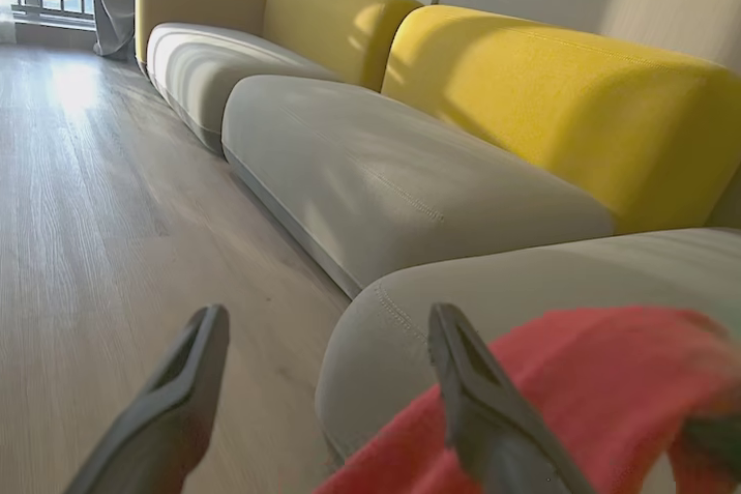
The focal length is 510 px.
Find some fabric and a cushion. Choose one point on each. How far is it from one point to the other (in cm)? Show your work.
Fabric: pixel (622, 115), depth: about 110.3 cm
Cushion: pixel (204, 58), depth: about 184.7 cm
Difference in the image plane: about 118.9 cm
Depth difference = 184.7 - 110.3 = 74.4 cm
Distance = sqrt(difference in the image plane^2 + depth difference^2) = sqrt(118.9^2 + 74.4^2) = 140.3 cm
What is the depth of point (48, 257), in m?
1.124
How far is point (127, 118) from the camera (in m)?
2.087
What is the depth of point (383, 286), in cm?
63.4
